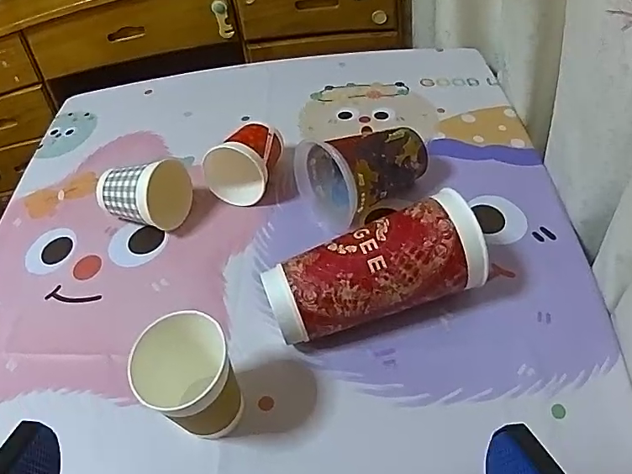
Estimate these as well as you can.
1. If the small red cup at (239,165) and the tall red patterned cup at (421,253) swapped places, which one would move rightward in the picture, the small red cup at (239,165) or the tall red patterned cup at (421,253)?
The small red cup.
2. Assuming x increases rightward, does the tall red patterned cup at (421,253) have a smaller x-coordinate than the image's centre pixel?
No.
